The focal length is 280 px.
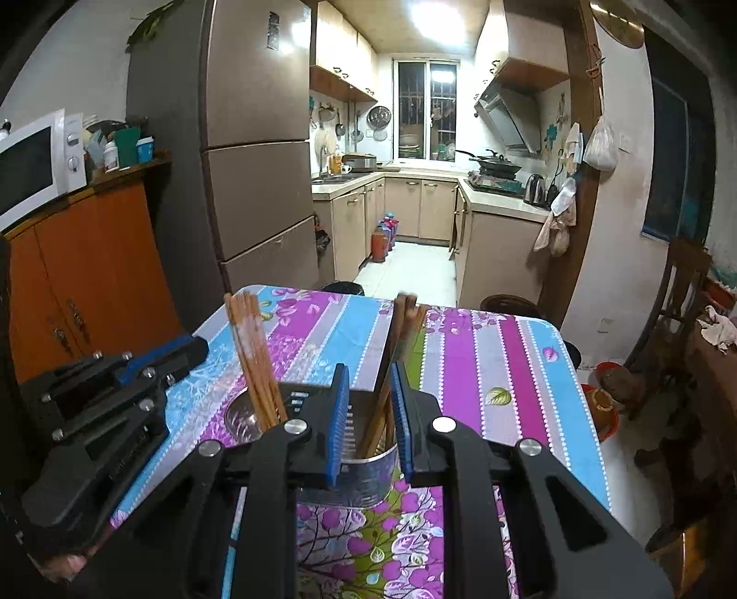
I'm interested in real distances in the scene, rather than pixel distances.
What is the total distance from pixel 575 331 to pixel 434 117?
288.2 cm

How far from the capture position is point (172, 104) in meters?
0.557

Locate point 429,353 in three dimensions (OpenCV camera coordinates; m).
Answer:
(0.105, 0.087, 0.490)

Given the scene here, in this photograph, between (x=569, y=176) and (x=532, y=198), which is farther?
(x=532, y=198)

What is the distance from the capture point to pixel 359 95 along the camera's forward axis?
2.312 meters

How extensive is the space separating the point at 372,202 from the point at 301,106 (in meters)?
1.542

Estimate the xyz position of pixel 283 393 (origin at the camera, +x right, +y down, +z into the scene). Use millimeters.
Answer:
(-83, 86, 256)

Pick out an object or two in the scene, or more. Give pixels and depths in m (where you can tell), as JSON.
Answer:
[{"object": "striped floral tablecloth", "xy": [507, 369], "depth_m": 0.447}, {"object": "microwave", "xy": [32, 166]}, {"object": "metal utensil holder", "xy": [369, 475], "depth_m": 0.202}, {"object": "dark bin", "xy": [343, 288]}]

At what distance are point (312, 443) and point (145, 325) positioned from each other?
3.259 ft

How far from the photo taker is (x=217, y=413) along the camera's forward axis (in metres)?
0.366

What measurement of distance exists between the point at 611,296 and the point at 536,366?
1.222 meters

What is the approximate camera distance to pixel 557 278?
52.06 inches

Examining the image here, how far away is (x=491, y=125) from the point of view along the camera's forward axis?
2447 mm

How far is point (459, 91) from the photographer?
8.185 ft

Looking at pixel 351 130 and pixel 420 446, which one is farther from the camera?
pixel 351 130

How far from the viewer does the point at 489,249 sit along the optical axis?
1482 millimetres

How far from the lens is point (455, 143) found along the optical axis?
2.923 metres

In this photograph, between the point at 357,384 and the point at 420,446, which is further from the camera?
the point at 357,384
